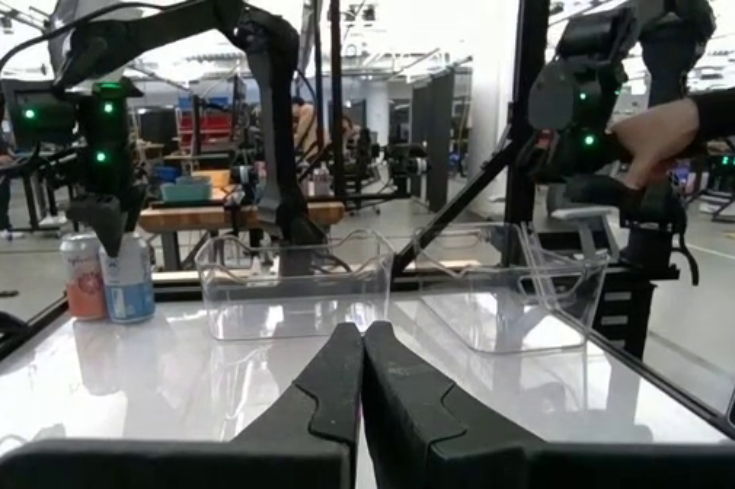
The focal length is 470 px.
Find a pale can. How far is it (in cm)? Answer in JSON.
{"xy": [128, 268], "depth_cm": 67.0}
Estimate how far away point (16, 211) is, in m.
4.906
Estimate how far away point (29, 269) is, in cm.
384.3
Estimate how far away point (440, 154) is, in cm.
407.3
